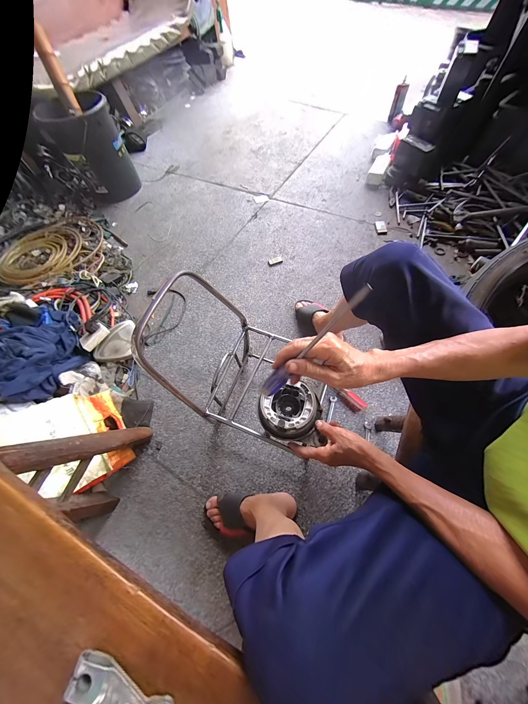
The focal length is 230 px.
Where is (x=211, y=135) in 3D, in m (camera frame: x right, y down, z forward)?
(-0.354, -1.467, 1.542)

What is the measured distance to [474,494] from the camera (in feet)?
1.124

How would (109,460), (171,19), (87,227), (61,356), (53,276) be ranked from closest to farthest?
(109,460) → (61,356) → (53,276) → (87,227) → (171,19)

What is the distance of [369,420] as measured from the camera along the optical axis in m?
0.668

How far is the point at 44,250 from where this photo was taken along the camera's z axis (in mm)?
1076

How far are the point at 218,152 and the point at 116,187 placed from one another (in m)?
0.671

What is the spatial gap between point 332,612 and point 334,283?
35.46 inches

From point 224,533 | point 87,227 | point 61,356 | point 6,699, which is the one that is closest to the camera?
point 6,699

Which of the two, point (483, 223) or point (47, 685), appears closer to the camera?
point (47, 685)

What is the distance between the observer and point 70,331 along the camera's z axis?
0.762 meters

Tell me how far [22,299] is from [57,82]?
1100 millimetres

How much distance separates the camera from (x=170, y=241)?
1097 mm

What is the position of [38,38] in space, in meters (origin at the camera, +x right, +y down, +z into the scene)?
(-0.980, -1.365, 0.992)

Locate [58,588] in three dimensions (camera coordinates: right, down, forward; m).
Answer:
(-0.216, 0.248, 0.239)

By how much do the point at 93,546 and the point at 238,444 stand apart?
424 mm

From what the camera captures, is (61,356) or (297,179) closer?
(61,356)

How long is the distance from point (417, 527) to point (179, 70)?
2.975 meters

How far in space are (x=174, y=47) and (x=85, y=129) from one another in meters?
1.463

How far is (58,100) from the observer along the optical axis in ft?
3.615

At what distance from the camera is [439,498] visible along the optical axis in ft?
0.987

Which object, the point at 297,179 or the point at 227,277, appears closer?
the point at 227,277

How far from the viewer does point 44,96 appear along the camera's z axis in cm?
110.8

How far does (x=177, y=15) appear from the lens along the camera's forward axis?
5.347 ft
